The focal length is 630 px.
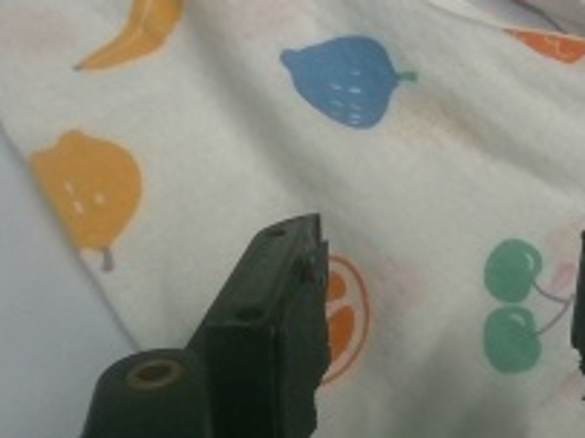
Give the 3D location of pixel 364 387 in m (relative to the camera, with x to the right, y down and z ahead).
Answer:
(0.015, 0.034, 0.124)

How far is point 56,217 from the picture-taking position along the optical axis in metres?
0.148

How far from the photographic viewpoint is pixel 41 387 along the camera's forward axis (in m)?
0.126

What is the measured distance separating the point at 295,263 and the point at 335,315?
4.6cm

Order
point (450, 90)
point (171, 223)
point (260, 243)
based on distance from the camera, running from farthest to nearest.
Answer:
point (450, 90), point (171, 223), point (260, 243)

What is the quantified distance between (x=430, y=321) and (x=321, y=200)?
0.039m

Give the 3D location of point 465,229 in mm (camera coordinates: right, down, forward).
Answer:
(41, 2, 145)

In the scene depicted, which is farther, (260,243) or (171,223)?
(171,223)

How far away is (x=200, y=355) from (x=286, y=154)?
0.292ft

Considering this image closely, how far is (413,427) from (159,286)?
0.060 metres

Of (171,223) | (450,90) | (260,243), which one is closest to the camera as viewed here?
(260,243)

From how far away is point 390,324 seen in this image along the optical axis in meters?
0.132

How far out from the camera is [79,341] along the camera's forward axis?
131 mm

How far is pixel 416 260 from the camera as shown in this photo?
141 mm

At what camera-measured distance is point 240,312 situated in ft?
0.253

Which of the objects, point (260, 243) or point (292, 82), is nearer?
point (260, 243)

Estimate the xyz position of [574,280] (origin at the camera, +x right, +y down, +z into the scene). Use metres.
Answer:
(0.066, 0.014, 0.138)

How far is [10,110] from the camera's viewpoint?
0.542ft

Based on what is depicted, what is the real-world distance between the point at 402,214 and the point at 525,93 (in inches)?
2.19

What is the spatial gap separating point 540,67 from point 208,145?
0.313 ft

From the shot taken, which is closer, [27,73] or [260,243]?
[260,243]

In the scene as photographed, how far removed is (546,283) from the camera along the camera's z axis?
137mm

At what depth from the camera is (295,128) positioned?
0.162m
